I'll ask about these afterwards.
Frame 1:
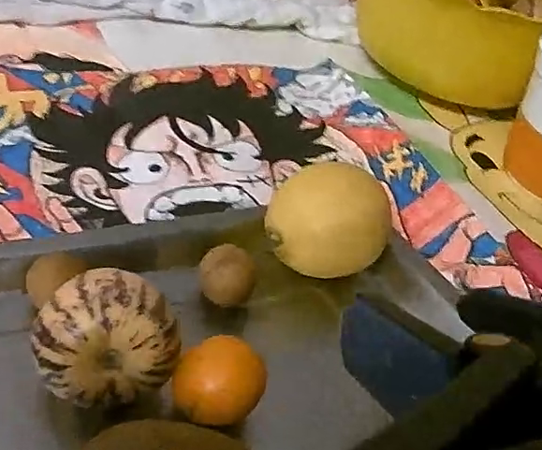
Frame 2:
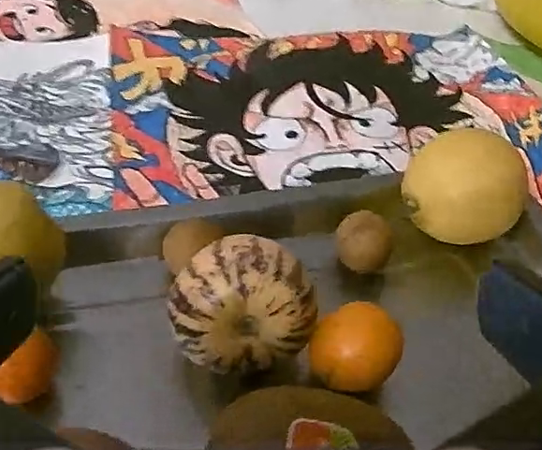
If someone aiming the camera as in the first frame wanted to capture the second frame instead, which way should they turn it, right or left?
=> left
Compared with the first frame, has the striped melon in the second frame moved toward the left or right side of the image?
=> right
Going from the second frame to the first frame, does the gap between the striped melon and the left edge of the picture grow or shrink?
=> shrink
